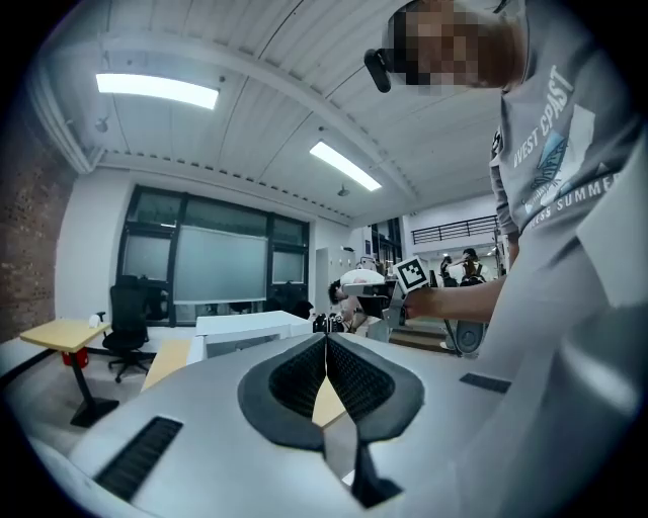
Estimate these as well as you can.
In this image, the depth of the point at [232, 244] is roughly 2.645 meters.
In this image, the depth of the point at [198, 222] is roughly 2.266 meters.
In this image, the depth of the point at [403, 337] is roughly 2.543 meters.
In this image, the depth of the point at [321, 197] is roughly 3.251 meters.
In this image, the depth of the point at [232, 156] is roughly 1.819 meters.
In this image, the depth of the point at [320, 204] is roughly 3.579 meters.
